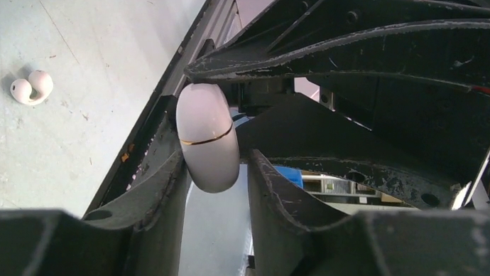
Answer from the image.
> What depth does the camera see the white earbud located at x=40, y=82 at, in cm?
~21.6 cm
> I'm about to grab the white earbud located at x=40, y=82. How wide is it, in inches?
~0.7 in
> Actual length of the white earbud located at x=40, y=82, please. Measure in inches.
~1.1 in
